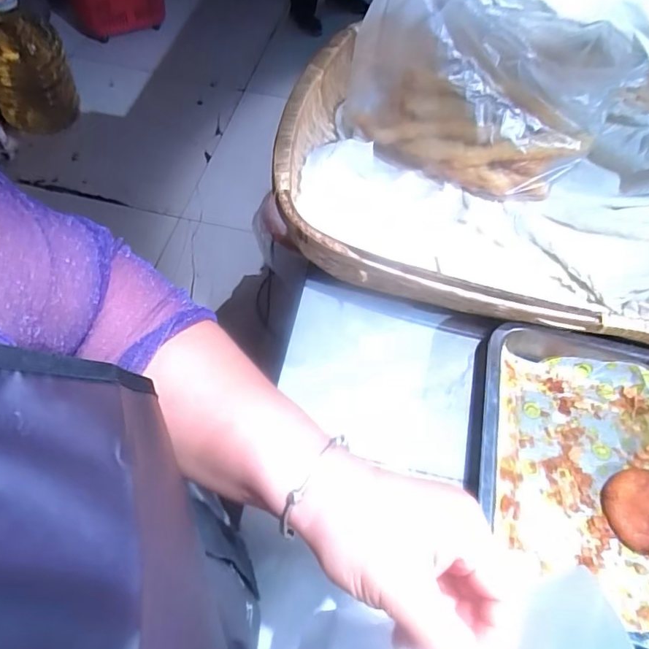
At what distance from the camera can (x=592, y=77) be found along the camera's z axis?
60.2cm

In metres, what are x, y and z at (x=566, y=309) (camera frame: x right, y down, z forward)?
(0.253, -0.016, 0.527)

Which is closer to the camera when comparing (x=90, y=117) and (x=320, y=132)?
(x=320, y=132)

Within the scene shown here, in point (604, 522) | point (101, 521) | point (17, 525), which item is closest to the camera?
point (17, 525)

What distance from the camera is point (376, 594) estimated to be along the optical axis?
245 millimetres

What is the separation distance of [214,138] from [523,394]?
6.281 ft

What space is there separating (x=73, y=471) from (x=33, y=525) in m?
0.022

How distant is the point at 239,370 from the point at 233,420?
37mm

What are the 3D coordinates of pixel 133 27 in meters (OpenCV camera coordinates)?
(-0.896, -1.400, 2.351)

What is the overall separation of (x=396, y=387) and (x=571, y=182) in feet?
1.368

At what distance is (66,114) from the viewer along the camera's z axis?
6.164ft

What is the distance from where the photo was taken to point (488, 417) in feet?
1.725

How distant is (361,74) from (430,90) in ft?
0.335

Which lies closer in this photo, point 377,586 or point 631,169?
point 377,586

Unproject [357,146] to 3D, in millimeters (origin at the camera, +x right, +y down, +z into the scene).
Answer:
(51, -274, 769)

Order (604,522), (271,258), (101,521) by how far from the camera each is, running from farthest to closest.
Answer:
(271,258) > (604,522) > (101,521)

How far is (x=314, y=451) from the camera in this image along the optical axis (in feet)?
0.927

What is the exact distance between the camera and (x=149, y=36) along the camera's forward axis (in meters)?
2.367

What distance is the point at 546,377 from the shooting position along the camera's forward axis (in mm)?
610

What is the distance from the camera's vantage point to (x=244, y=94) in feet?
7.308

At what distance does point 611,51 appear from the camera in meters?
0.655

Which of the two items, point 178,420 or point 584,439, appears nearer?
point 178,420

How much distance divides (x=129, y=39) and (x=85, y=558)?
8.918 ft
